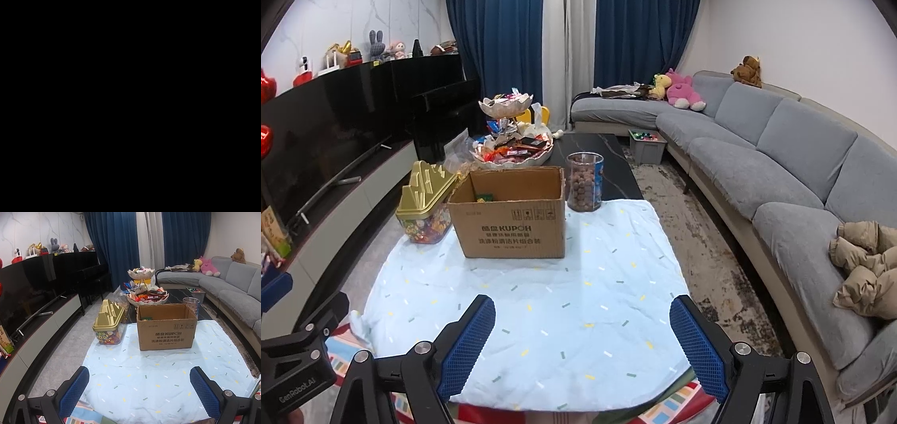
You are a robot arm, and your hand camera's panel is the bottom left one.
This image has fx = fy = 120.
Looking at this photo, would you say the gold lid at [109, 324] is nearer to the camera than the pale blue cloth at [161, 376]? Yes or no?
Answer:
no
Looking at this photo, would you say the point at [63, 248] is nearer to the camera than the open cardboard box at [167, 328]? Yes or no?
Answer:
no
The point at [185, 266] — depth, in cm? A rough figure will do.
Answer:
about 221 cm
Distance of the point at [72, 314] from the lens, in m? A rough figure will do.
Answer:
about 1.65 m
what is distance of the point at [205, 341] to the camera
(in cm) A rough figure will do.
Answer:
about 50 cm
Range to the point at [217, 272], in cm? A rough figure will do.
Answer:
about 187 cm
